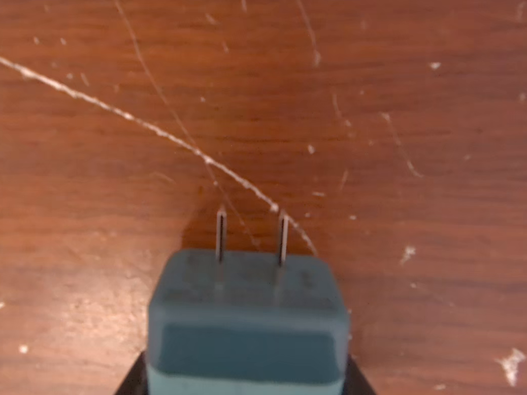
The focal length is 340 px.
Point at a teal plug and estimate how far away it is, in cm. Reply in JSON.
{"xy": [250, 318], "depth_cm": 6.7}
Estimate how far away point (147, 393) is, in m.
0.079
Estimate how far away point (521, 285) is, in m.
0.091
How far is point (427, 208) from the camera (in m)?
0.087
